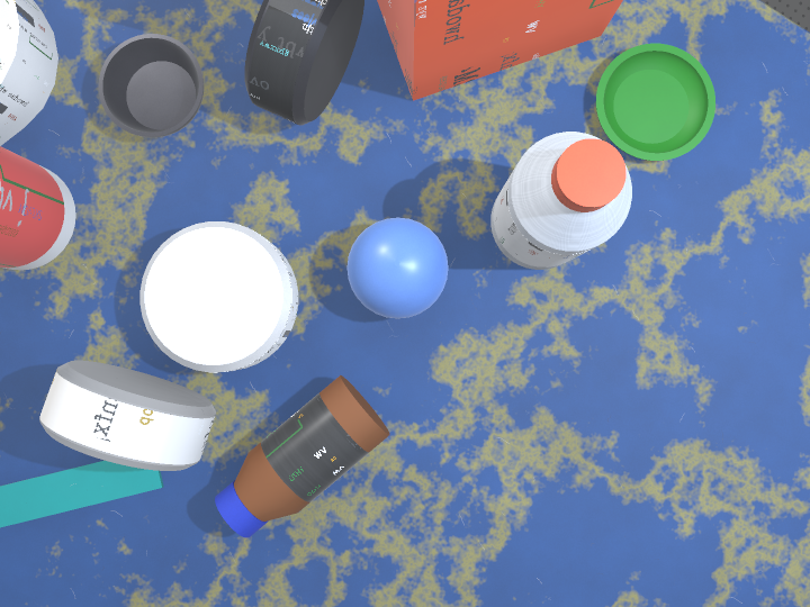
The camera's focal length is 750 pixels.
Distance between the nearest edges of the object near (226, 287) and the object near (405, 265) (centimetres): 3.2
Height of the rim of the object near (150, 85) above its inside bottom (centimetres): 1.8
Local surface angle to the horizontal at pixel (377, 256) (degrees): 23
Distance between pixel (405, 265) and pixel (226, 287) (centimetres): 10.2
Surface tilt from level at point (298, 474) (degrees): 14
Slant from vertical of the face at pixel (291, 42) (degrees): 70
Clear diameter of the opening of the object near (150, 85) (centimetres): 5.6
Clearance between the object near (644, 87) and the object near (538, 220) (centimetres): 3.2
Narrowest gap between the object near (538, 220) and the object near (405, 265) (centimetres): 3.3
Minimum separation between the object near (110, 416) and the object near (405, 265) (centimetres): 9.9
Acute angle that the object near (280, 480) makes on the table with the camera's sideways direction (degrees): 40
